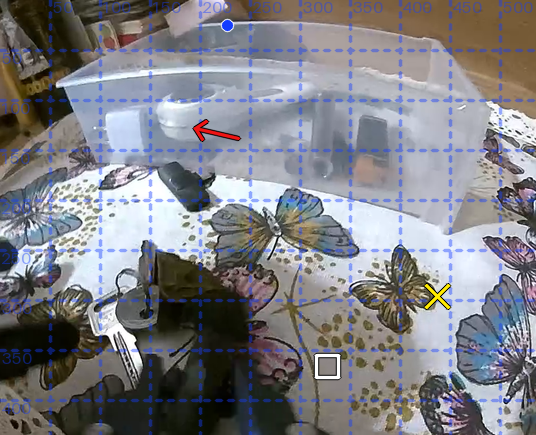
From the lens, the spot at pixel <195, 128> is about 7.8 inches away.
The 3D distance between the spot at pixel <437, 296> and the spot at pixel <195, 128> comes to 6.2 inches.
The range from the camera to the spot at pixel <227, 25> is 11.4 inches.
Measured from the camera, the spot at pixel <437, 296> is 5.8 inches away.
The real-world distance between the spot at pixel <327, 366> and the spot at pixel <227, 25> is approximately 11.6 inches.
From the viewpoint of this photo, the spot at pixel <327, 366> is 4.8 inches away.
